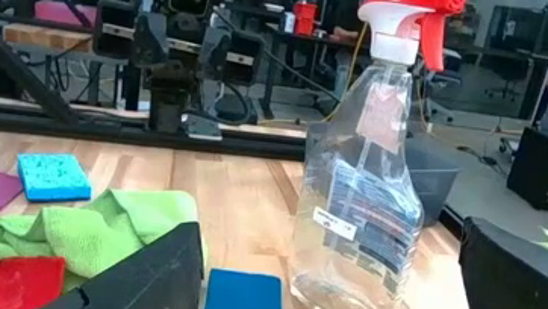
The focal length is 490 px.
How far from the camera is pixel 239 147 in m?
0.770

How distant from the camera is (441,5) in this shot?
0.314 m

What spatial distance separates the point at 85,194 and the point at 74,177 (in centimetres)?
2.7

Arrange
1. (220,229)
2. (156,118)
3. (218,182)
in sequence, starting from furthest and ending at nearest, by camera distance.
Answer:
(156,118)
(218,182)
(220,229)

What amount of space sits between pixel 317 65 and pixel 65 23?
117.46 inches

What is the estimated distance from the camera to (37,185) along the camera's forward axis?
0.529 m

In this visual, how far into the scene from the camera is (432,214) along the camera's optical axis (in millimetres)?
617

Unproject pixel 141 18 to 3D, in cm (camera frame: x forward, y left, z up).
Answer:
(53.9, 14.2, 14.6)

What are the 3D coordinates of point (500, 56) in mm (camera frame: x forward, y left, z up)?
(5236, -2452, 1056)

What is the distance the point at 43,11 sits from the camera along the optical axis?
1.864m

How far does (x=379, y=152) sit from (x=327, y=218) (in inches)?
2.68

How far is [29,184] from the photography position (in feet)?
1.729

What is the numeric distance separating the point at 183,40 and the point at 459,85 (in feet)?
17.309

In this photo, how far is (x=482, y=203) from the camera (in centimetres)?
320.7

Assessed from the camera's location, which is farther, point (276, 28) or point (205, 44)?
point (276, 28)

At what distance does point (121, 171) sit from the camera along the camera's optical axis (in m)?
0.634

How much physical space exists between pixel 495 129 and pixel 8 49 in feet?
16.995

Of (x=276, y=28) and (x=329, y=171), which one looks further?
(x=276, y=28)

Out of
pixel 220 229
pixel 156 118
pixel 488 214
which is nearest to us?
pixel 220 229

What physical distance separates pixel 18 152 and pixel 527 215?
3.212m

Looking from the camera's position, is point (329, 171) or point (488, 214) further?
point (488, 214)

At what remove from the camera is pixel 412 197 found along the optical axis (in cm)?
38.6

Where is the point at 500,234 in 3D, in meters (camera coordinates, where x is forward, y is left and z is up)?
(0.094, -0.044, -0.016)
